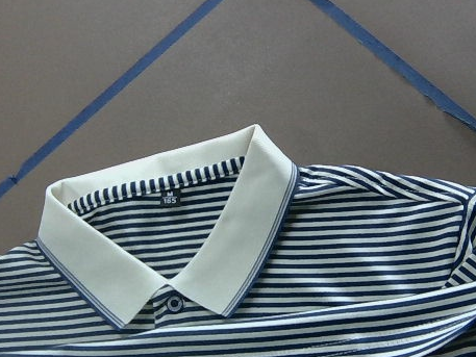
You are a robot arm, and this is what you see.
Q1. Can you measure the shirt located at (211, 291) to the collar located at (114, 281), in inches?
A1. 2.6 in

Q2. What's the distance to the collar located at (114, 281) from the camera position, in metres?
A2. 0.316 m

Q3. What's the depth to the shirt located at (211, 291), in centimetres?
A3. 30.4 cm

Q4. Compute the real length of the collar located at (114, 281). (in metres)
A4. 0.160 m

